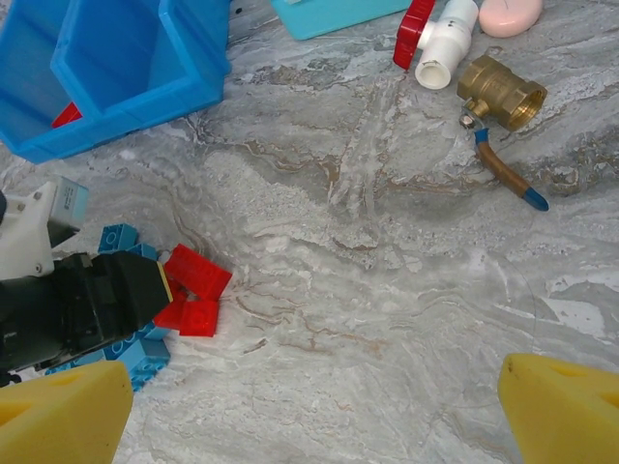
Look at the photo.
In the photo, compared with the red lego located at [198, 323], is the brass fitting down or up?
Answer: up
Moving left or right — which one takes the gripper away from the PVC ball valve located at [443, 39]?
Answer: left
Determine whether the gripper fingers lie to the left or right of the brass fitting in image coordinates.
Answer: left
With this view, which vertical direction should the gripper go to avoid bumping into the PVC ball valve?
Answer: down
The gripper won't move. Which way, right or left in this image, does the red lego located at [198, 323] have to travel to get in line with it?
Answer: right
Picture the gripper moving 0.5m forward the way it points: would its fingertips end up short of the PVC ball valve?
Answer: no
